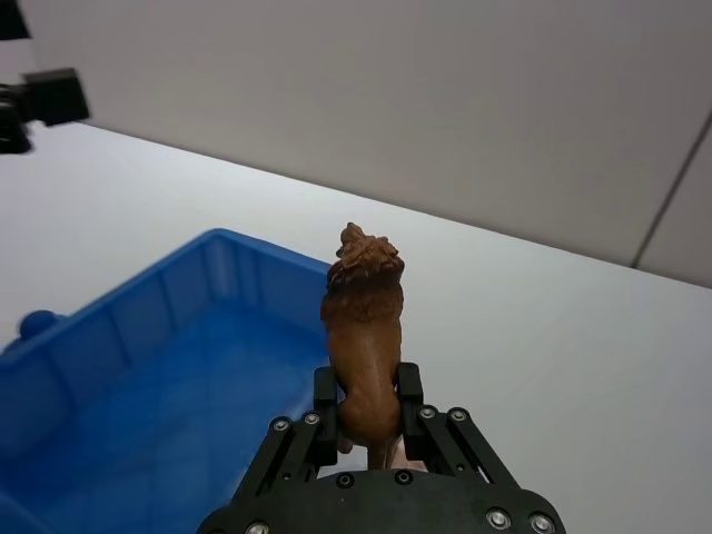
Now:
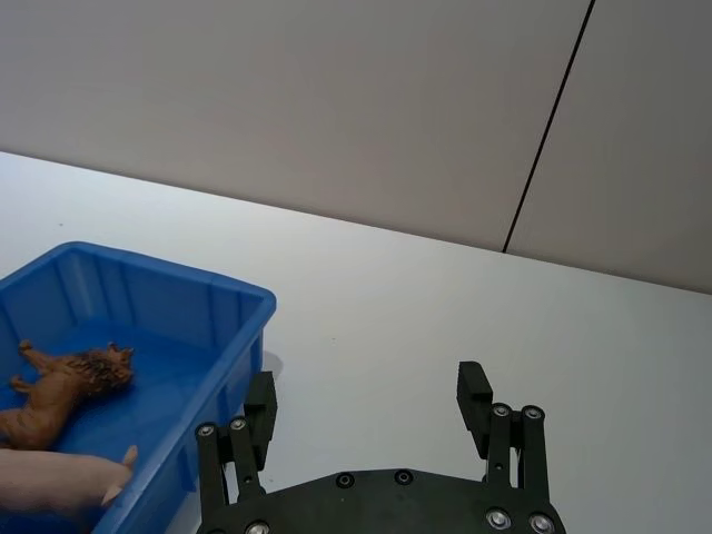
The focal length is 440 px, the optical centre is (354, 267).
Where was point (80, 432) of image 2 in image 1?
[214, 395]
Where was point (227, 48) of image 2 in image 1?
[358, 50]
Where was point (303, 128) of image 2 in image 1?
[425, 128]
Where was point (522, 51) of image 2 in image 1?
[680, 46]
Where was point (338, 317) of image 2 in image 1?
[447, 319]
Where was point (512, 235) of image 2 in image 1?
[645, 251]
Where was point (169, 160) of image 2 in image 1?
[296, 156]
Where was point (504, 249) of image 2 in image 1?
[634, 265]
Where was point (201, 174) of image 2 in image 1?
[324, 169]
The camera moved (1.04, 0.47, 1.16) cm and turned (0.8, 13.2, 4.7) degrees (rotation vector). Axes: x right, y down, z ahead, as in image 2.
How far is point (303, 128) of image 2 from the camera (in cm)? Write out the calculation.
Match in image 1: (425, 128)
Lens distortion: small
With the camera's turn undone = (425, 128) rotated by (-0.8, -13.2, -4.7) degrees = (312, 135)
Parallax in x = 312 − 303 = 9 px, too small to triangulate
Depth by eye ≈ 51.9 cm
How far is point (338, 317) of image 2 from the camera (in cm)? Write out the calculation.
Match in image 1: (447, 319)
Lens distortion: small
With the camera's turn undone = (447, 319) rotated by (-0.8, -13.2, -4.7) degrees = (349, 320)
Parallax in x = 349 − 338 = 11 px
Pixels from centre = 349 − 354 = -5 px
Depth = (focal length × move right − pixels from centre × move ahead) / parallax = (440 × 1.04 − (-5) × 1.16) / 11 = (457.6 − (-5.8)) / 11 = 463.4 / 11 = 42.1 cm
